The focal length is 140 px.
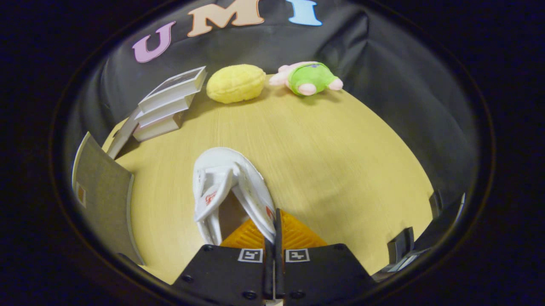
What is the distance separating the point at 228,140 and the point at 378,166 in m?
0.30

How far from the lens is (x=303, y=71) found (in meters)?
0.30

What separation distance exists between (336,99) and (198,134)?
0.43m

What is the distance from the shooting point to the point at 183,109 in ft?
0.89

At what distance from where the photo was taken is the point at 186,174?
0.20 m

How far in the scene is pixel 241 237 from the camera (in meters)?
0.09

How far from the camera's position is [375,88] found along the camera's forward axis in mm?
594

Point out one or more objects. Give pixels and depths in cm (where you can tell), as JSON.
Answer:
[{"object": "white shoe", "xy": [225, 187]}, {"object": "yellow plush toy", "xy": [236, 83], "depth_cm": 29.0}, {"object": "grey panel", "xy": [104, 194]}, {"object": "wooden table", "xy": [340, 161], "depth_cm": 22.8}]

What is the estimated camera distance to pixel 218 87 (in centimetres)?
28.7

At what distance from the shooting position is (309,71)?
11.53 inches

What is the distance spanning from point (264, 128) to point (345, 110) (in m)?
0.25

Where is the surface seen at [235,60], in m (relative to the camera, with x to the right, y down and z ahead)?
(-0.209, -0.569, 0.518)

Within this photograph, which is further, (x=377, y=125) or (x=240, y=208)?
(x=377, y=125)

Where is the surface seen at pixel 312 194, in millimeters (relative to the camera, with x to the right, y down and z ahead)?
(51, 59, 187)

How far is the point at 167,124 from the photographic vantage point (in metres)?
0.27

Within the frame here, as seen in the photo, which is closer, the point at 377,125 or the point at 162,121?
the point at 162,121

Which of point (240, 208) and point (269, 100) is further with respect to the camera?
point (269, 100)

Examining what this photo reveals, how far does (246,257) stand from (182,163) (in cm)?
23.1
